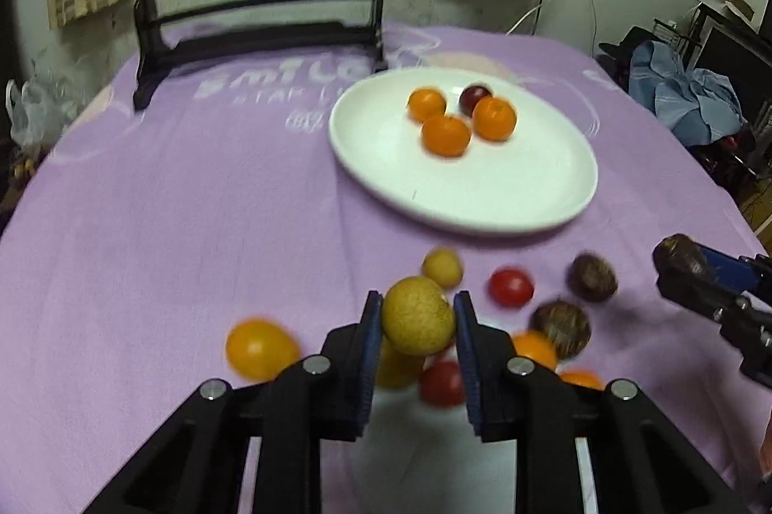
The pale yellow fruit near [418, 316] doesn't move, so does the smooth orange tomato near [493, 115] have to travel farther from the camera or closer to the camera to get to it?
Closer.
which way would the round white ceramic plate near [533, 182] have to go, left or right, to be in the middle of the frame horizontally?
Left.
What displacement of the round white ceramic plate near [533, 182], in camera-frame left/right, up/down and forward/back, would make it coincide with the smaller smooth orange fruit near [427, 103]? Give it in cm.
Left by 9.9 cm, up by 7.9 cm, forward by 1.9 cm.
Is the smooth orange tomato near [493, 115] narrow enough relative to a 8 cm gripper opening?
Yes.
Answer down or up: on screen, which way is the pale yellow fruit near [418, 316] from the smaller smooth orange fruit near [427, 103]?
Down.
